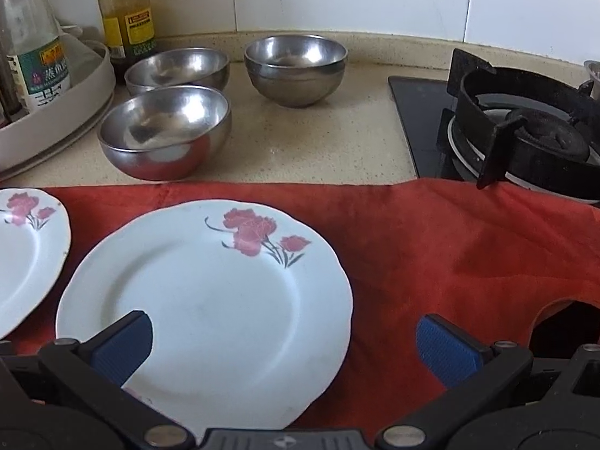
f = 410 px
Turning the camera which way, left or right, would fail to move the red cloth at column 493, row 260 toward the centre of the frame?
left
If the wrist turned the camera toward the red cloth at column 493, row 260, would it be turning left or right?
right
With col = 1 - int(2 * x / width), which index would the top bowl at column 179, row 66 get, column 1 or column 0?
column 1
